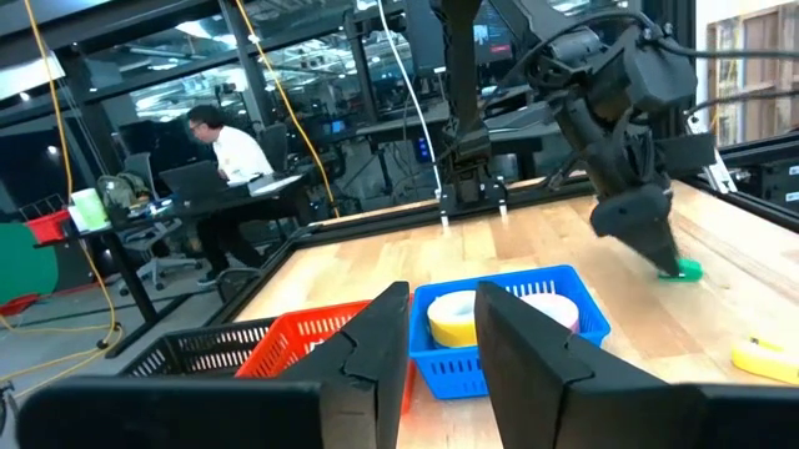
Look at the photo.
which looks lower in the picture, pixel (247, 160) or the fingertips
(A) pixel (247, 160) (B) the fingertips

(B) the fingertips

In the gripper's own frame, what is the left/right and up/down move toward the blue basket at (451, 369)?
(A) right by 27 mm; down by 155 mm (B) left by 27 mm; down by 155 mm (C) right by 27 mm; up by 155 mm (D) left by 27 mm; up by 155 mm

(A) right by 27 mm; down by 155 mm

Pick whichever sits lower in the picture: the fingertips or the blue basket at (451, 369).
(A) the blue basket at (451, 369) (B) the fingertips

(A) the blue basket at (451, 369)

